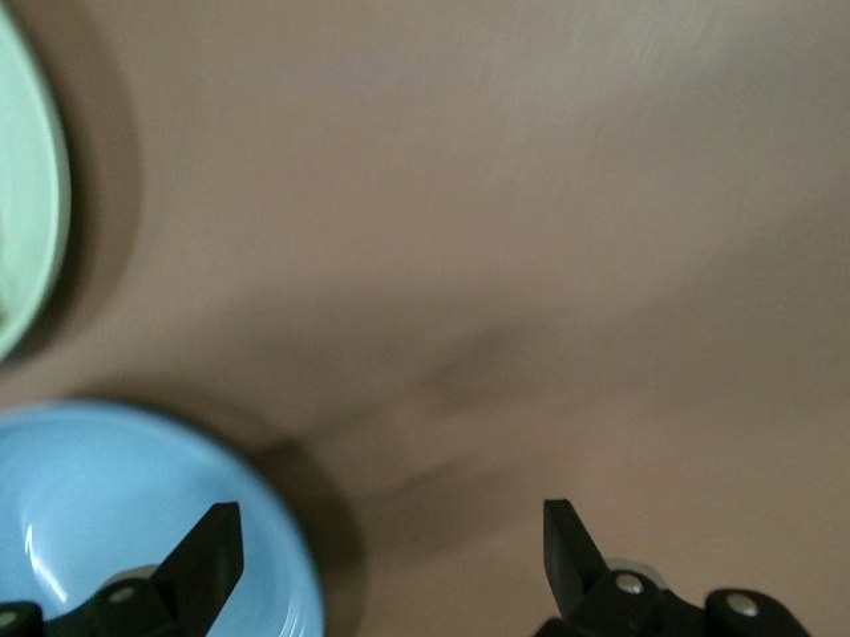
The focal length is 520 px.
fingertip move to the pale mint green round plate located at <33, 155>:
left: 14.7 cm, up: 12.0 cm and forward: 5.6 cm
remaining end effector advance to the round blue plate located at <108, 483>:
8.1 cm
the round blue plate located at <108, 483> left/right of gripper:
left
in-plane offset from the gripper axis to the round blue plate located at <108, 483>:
left: 14.3 cm and down: 2.9 cm
